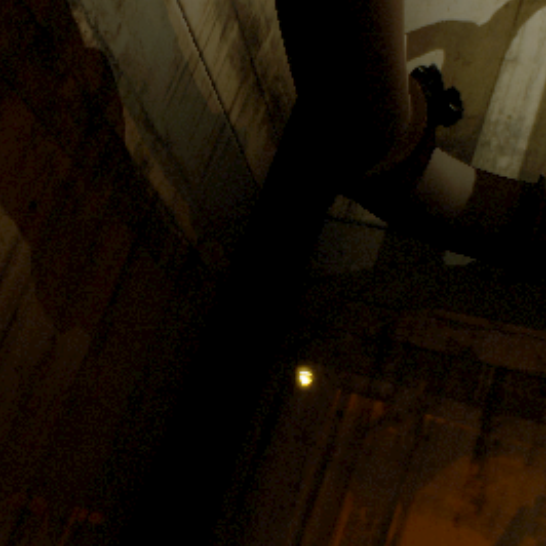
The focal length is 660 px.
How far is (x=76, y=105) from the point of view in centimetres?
293

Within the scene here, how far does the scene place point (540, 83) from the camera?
5368 mm

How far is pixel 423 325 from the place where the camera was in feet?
15.5

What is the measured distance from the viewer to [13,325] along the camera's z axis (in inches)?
109

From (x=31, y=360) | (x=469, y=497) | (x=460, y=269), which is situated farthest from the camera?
(x=460, y=269)

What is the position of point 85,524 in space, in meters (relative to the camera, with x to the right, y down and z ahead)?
(-1.13, 1.52, 3.70)

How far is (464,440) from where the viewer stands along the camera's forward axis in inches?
171

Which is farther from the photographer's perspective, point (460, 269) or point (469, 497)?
point (460, 269)

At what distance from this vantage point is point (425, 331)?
4.71 meters

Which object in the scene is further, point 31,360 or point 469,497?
point 469,497

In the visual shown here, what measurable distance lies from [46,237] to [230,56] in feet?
6.43

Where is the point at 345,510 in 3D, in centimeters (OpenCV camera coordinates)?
(46, 156, 428)

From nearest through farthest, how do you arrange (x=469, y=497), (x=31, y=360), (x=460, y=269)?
1. (x=31, y=360)
2. (x=469, y=497)
3. (x=460, y=269)

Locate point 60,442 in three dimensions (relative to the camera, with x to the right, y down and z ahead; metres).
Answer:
(-1.13, 0.91, 3.29)

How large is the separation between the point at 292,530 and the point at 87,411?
1.69 metres

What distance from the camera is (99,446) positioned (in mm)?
3684

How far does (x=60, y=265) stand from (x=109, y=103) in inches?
31.9

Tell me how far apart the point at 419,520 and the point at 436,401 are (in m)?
0.78

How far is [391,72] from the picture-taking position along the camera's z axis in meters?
3.04

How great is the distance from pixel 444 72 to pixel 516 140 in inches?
32.7

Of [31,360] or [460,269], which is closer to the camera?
[31,360]

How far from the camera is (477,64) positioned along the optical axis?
5.56 meters

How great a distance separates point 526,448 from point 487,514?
0.47 meters
